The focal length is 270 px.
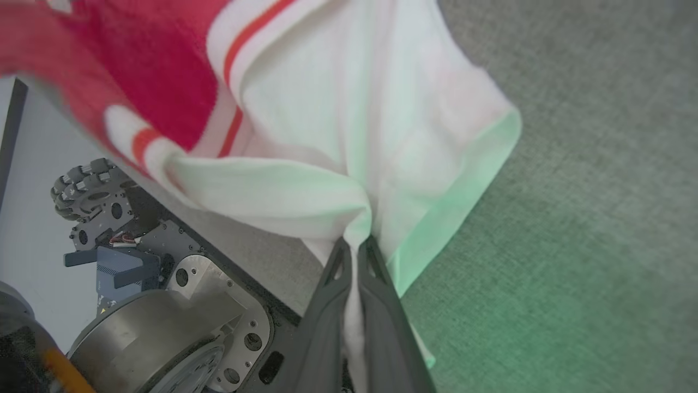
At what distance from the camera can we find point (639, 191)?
0.218 feet

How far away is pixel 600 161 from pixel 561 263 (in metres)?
0.031

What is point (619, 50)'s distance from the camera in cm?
6.1

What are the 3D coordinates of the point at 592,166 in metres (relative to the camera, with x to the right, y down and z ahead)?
(0.065, -0.008, 0.070)

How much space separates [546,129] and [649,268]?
0.044m

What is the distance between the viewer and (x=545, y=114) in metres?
0.072

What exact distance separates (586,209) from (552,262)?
0.018 metres

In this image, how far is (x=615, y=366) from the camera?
0.077 meters

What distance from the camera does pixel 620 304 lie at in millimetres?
74

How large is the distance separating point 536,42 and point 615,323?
8.3cm

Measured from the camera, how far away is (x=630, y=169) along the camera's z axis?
66 mm

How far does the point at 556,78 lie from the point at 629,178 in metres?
0.032

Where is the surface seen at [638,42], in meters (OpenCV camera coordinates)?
(0.066, -0.035, 0.057)

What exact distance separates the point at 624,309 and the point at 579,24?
0.256 ft

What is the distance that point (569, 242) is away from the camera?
0.250 ft

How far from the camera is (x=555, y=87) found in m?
0.070

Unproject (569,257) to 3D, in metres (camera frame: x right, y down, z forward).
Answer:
(0.065, 0.018, 0.077)

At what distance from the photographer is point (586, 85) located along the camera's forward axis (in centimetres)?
6.7
